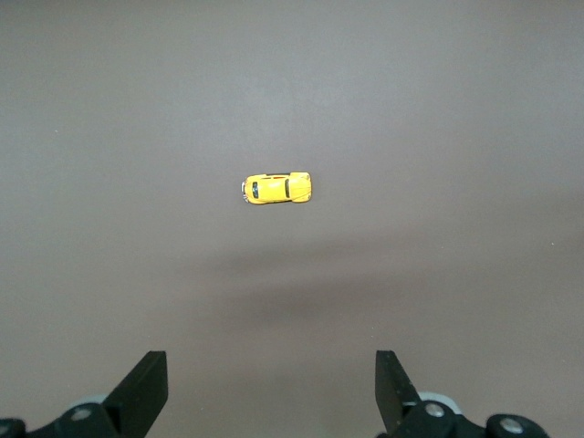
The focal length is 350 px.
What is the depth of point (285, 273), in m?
0.603
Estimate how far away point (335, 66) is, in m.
0.549
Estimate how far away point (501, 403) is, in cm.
64.9
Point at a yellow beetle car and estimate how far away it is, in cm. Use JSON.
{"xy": [276, 189], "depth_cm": 55.4}
